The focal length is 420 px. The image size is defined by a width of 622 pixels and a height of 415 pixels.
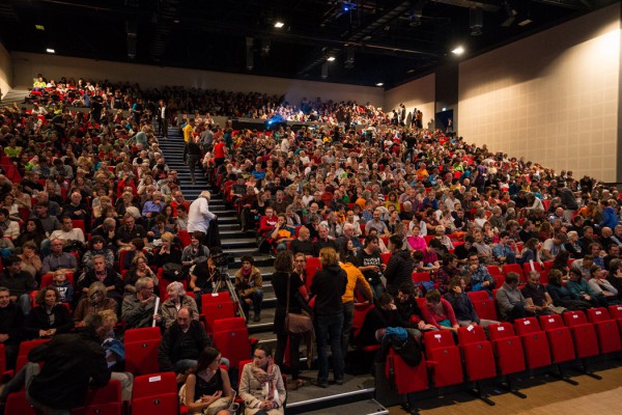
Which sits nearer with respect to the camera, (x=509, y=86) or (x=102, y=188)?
(x=102, y=188)

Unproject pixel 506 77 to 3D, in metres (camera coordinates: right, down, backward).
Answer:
(7.48, -4.98, -15.98)

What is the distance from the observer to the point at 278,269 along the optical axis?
157 inches

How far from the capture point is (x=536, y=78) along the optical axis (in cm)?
1477

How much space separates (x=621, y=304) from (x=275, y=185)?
6.19m

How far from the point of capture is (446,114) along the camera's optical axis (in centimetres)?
1962

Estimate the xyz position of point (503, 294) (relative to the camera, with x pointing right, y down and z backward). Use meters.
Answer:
(2.55, 1.15, -5.54)

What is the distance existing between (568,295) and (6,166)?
10.0 metres

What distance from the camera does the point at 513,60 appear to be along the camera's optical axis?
15.6 meters

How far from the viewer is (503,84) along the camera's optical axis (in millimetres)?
16141

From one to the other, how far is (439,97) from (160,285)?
703 inches

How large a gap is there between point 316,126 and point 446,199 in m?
10.7

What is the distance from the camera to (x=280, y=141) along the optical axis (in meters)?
13.9

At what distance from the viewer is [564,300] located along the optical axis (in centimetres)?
592

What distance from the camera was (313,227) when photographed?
6832 millimetres

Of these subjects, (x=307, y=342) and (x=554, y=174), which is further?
(x=554, y=174)

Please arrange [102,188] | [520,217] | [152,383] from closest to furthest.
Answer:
[152,383] → [102,188] → [520,217]

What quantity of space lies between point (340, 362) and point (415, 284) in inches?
71.1

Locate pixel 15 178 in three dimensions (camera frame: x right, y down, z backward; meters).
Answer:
(-5.61, -0.54, -7.91)

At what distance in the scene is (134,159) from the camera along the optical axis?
9609mm

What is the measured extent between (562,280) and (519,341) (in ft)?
6.46

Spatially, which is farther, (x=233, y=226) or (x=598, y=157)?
(x=598, y=157)

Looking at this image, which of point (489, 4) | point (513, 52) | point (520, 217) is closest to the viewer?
point (520, 217)
